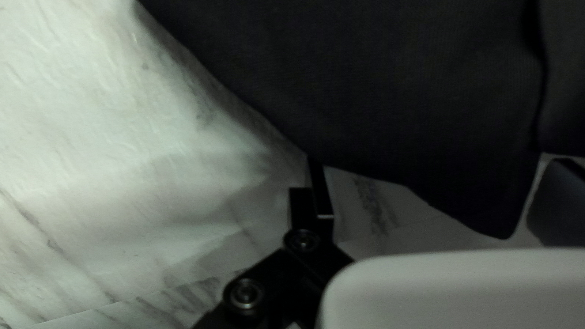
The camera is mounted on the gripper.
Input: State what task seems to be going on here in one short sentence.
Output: The gripper seems to be close to some dark fabric, perhaps to handle it, but the exact task isn't clear.
Input: Work out how far the surface at (489, 214) is from the camera's viewpoint. (Unit: millimetres) Return JSON.
Output: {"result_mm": 144}
Input: I'd like the distance from the camera to the surface at (575, 225). (Unit: millimetres) Return JSON.
Output: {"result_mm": 134}
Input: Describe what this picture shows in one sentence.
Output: A black gripper with visible bolts and a smooth pale rounded part are in the foreground, with dark fabric hanging or lying over a white, grey-veined marble-like surface.
